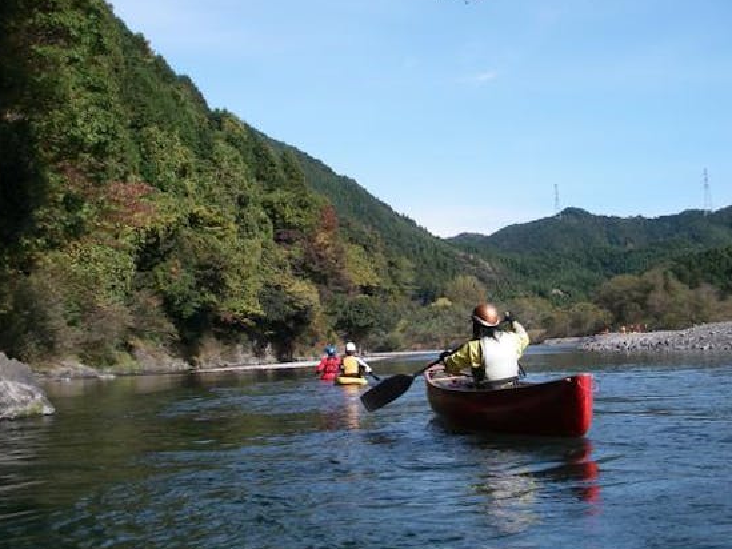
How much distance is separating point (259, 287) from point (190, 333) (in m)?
5.71

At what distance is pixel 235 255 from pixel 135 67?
1909 centimetres

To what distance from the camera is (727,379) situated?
17.1 metres

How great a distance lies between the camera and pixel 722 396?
534 inches

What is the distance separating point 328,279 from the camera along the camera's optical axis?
66.6 meters

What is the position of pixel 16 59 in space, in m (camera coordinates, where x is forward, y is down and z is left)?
(14.46, -3.80, 6.16)

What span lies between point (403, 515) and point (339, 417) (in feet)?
24.0

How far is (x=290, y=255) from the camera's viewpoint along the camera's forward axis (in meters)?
62.6

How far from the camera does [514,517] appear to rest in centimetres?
579

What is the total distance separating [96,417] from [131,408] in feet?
6.24

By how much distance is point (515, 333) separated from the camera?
10.4m

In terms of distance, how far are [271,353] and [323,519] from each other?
48510 millimetres

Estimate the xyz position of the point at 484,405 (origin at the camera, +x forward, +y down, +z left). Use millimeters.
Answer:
(9793, 1545, -1394)

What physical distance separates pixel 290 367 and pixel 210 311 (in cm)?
820

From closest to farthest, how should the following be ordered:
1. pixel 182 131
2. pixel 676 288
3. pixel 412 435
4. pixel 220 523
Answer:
pixel 220 523
pixel 412 435
pixel 182 131
pixel 676 288

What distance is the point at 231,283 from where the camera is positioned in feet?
149

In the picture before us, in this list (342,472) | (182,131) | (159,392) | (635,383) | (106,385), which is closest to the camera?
(342,472)

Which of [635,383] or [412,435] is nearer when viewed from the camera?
[412,435]

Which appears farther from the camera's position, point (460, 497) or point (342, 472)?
point (342, 472)

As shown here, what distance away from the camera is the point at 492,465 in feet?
26.2

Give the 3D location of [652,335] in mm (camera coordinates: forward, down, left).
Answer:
(54952, 3988, -18839)

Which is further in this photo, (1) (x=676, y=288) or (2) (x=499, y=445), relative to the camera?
(1) (x=676, y=288)

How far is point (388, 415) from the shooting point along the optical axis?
13.6 metres
